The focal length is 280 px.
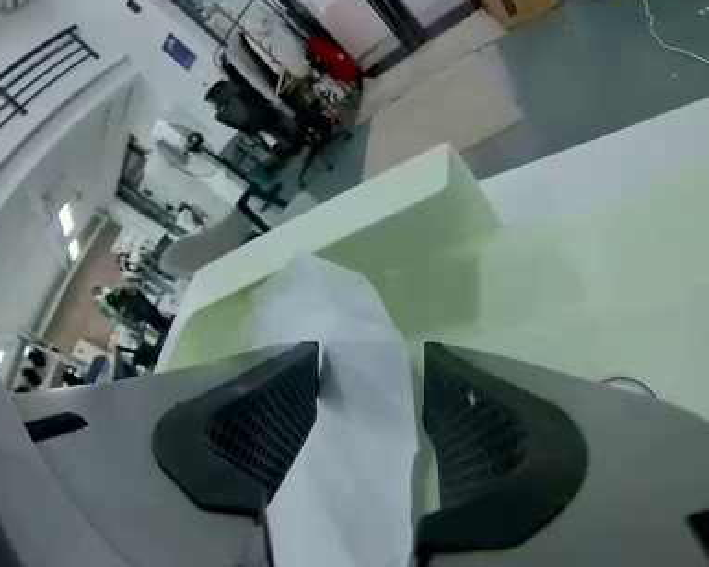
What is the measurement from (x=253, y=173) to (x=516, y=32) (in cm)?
314.7

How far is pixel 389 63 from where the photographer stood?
2360 millimetres

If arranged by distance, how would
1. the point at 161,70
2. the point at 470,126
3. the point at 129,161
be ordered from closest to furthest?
the point at 470,126 < the point at 161,70 < the point at 129,161

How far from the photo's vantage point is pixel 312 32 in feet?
7.05

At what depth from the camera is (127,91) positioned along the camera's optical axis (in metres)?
2.65

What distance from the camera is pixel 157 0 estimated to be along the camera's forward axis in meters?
1.68

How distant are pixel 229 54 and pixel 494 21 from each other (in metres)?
2.53

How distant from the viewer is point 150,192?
491.2 centimetres

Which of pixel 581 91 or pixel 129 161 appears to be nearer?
pixel 581 91

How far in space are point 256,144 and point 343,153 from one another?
1.76 meters

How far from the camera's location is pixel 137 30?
6.287 ft

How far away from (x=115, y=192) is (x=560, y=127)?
277.39 inches

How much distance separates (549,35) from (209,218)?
17.367 feet

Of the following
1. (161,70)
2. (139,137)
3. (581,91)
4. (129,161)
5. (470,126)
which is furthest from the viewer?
(129,161)

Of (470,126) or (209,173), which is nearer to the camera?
(470,126)

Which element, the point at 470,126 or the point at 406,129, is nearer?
the point at 470,126

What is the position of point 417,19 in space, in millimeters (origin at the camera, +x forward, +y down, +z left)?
(1878, -2522, -600)

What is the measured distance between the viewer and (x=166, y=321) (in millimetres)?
2875

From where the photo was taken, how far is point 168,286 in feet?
17.41

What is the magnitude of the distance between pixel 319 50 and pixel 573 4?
2163mm

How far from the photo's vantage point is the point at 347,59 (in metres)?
2.12

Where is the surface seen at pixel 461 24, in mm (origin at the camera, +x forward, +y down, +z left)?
(1757, -2353, -1004)

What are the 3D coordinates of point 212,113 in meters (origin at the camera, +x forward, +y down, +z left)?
(2.945, -2.098, 1.899)
